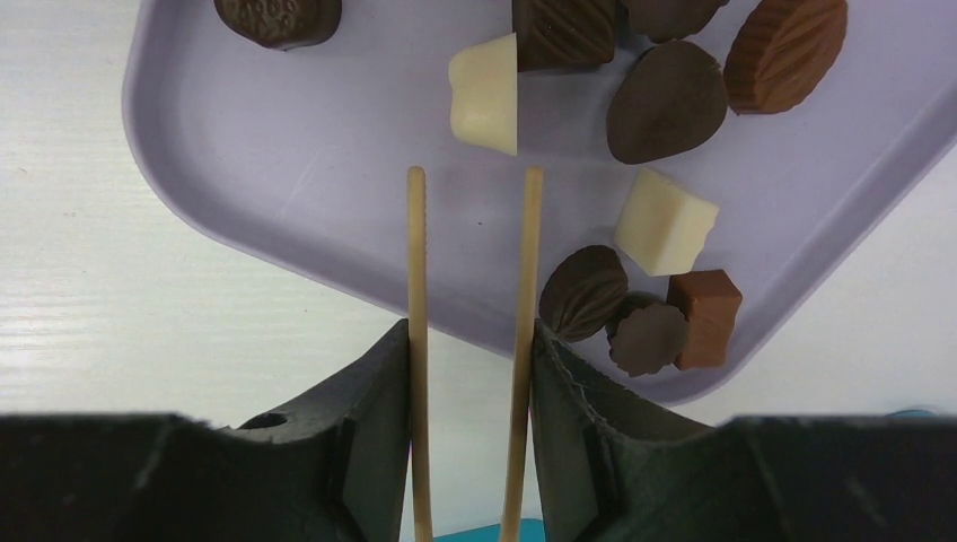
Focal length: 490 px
From the camera's view, the cream-white chocolate at (483,67) is on which side of the dark chocolate at (287,25): left or right? Right
In the picture, is moving to the lilac tray at (277,136) from the centre a move towards or away from the left edge? Towards
If columns are counted from the image's right edge, is the cream-white chocolate at (483,67)'s column number minus the dark chocolate at (287,25)'s negative or positive? Negative
From the viewpoint of someone looking back toward the camera, is the lilac tray at (277,136) on their right or left? Right
